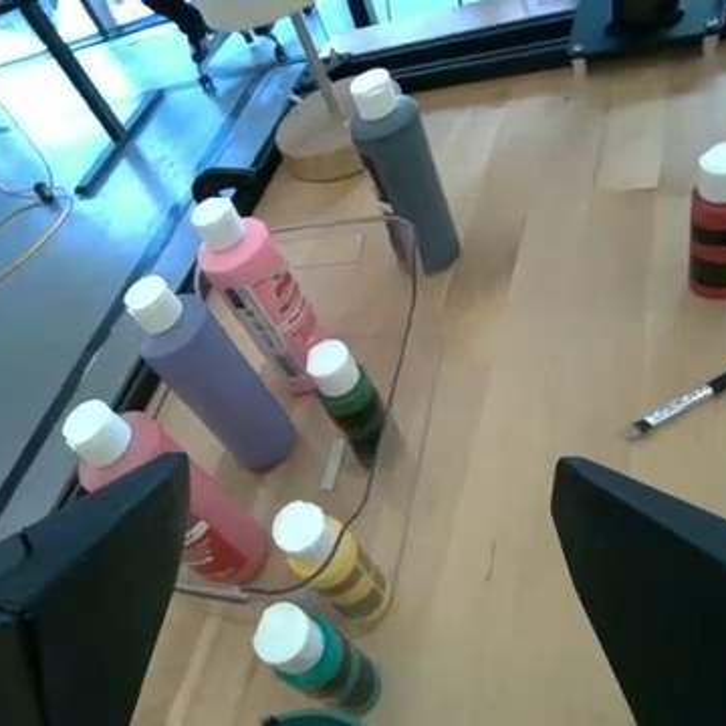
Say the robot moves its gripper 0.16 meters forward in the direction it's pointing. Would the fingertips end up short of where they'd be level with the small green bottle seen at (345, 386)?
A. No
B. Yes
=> B
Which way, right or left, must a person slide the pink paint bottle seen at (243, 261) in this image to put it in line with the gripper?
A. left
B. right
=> B
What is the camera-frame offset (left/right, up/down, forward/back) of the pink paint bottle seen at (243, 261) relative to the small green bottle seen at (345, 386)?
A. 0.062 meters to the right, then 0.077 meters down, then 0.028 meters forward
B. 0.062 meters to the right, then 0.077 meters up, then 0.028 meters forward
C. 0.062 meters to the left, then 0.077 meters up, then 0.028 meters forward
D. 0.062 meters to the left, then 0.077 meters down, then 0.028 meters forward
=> C
